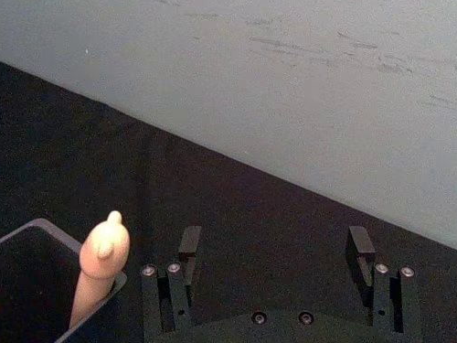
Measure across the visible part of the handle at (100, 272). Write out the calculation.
True span ≈ 1.4 cm
Edge pixels: (79, 264), (115, 278)
Apparent span = √((115 - 79)² + (278 - 264)²) = 39 px
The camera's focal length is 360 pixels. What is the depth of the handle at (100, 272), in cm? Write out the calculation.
Distance = focal length · true span / apparent span = 360 · 1.4 / 39 = 12.9 cm
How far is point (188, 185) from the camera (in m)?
0.406
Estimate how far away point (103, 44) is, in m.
0.516
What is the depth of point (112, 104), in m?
0.554
